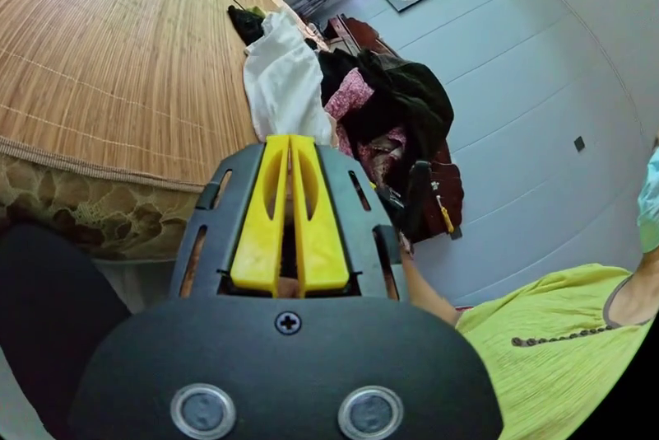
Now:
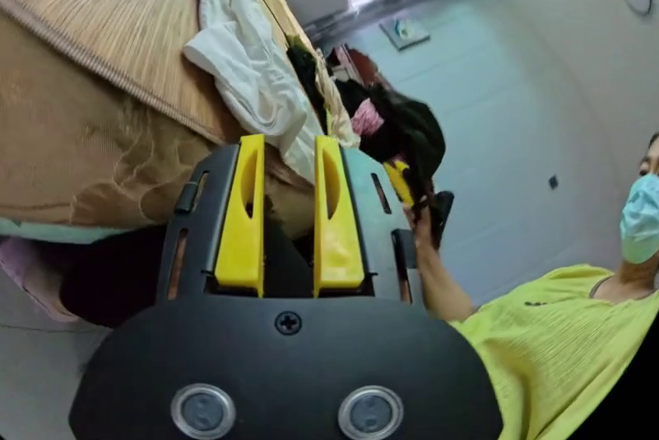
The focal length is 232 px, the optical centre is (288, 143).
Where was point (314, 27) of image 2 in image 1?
[306, 2]
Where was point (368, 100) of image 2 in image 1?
[355, 70]
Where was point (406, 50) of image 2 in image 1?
[406, 12]
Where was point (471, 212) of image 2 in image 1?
[492, 184]
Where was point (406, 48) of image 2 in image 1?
[407, 10]
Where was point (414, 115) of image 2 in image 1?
[410, 80]
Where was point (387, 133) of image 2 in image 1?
[378, 104]
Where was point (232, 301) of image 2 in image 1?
on the gripper
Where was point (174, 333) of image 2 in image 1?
on the gripper
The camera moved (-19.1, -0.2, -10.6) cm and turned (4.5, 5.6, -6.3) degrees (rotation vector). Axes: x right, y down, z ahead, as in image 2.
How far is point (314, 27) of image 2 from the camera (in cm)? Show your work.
Match in image 1: (306, 2)
Lens distortion: too large to triangulate
Depth ≈ 282.2 cm
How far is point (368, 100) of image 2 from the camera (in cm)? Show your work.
Match in image 1: (355, 70)
Lens distortion: small
Corrected for the turn = (355, 70) rotated by (-4.5, -5.6, 6.3) degrees = (336, 97)
Disparity in x = 336 − 368 = -32 px
Pixels from centre = 336 − 288 = 48 px
Depth = (focal length × move right − pixels from centre × move ahead) / disparity = (232 × (-19.1) − 48 × (-10.6)) / (-32) = (-4431.2 − (-508.8)) / (-32) = -3922.4 / (-32) = 122.6 cm
